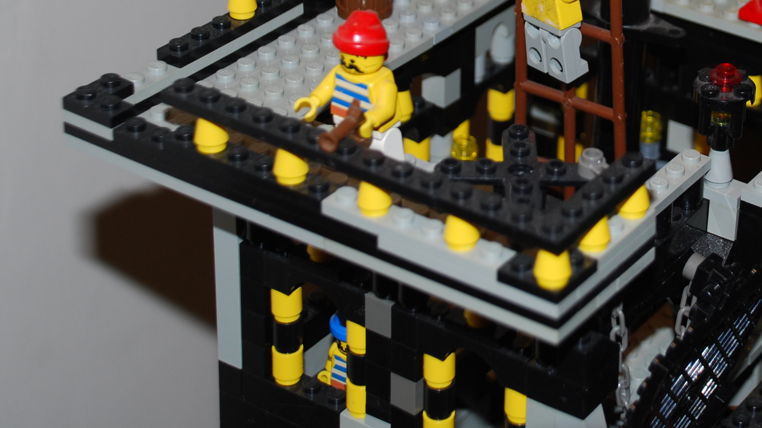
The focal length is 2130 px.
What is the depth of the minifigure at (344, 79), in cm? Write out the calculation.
Edge pixels: (361, 9), (362, 137)
Real size ≈ 3.0 cm
Apparent size = √((362 − 361)² + (137 − 9)²) = 128 px
Distance = focal length × real size ÷ apparent size = 2130 × 3.0 ÷ 128 = 49.9 cm
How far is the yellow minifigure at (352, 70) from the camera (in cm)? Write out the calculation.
Edge pixels: (361, 9), (361, 137)
Real size ≈ 3.0 cm
Apparent size = 137 − 9 = 128 px
Distance = focal length × real size ÷ apparent size = 2130 × 3.0 ÷ 128 = 49.9 cm
